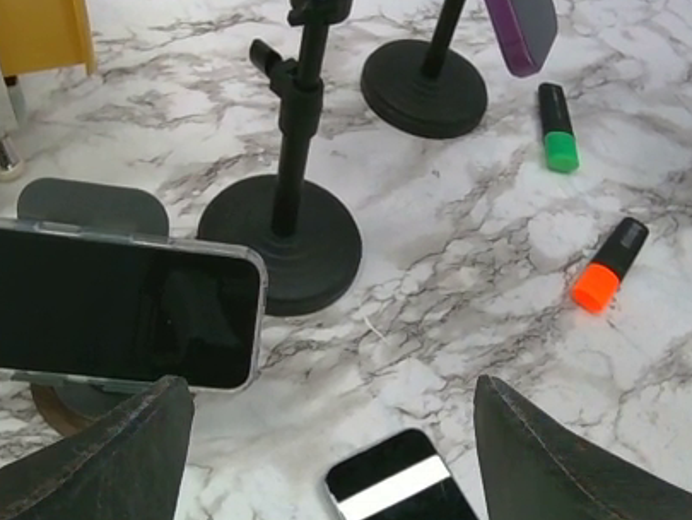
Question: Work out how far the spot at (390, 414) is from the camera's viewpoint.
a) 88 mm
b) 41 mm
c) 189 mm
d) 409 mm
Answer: d) 409 mm

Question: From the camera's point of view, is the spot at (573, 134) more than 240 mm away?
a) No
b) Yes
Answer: b) Yes

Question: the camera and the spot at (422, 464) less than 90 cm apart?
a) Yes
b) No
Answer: a) Yes

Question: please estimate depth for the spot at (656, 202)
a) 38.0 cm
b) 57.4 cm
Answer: b) 57.4 cm

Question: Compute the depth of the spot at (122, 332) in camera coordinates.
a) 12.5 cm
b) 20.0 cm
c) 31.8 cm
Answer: c) 31.8 cm

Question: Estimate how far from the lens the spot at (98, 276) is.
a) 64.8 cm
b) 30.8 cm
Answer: b) 30.8 cm

